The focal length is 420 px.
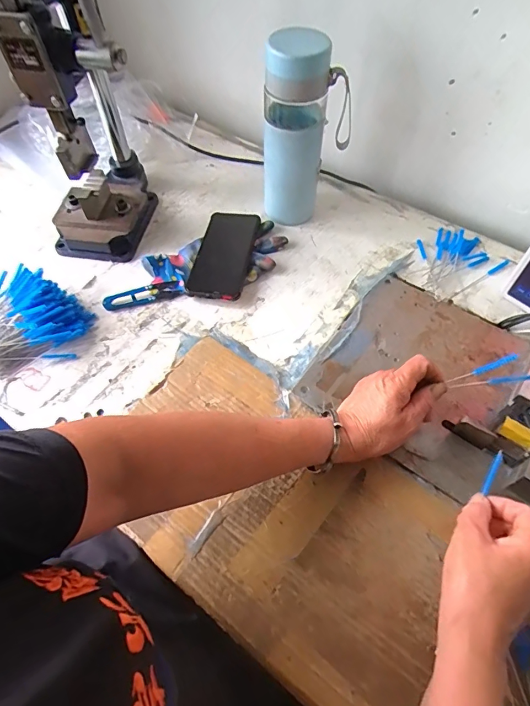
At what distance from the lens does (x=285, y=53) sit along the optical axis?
452mm

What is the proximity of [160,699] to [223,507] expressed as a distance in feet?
0.607

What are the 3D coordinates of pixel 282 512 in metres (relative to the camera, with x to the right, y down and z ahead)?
(0.017, 0.156, 0.413)

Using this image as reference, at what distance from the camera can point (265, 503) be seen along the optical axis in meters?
0.418

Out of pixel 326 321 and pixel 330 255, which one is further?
pixel 330 255

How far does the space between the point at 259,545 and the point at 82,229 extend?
1.559ft

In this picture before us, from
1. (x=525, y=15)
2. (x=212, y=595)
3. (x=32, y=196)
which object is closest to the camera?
(x=212, y=595)

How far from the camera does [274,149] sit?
0.548 m

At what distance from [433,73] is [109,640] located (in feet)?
2.241

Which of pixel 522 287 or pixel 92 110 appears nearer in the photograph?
pixel 522 287

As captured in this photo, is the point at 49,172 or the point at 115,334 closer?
the point at 115,334

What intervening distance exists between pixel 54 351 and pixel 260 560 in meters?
0.339

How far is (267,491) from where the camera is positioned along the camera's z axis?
42.3 centimetres

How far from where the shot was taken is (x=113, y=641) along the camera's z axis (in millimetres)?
219

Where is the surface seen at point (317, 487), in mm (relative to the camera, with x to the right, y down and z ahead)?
(54, 136, 425)

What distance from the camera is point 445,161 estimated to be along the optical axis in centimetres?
62.2

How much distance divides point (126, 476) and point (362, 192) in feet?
1.891

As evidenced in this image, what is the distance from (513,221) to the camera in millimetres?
638

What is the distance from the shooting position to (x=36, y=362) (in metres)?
0.503

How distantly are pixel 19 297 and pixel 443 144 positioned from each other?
61.1 cm

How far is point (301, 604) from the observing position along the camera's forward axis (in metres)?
0.370

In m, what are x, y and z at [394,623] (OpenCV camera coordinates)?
(0.111, 0.233, 0.363)

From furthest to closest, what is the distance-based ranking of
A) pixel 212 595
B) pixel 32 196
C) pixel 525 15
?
pixel 32 196 > pixel 525 15 > pixel 212 595
